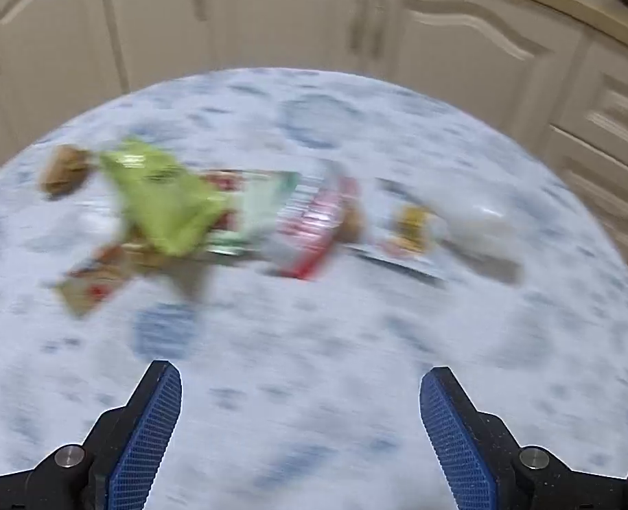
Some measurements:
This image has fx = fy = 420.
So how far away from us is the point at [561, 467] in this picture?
Roughly 2.7 in from the viewpoint.

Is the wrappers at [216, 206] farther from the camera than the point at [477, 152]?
No

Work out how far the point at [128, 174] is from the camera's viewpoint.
Estimated at 9.0 in.

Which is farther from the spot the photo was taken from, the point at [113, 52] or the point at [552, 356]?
The point at [113, 52] is farther.

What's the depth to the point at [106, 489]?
Somewhere near 2.6 in.

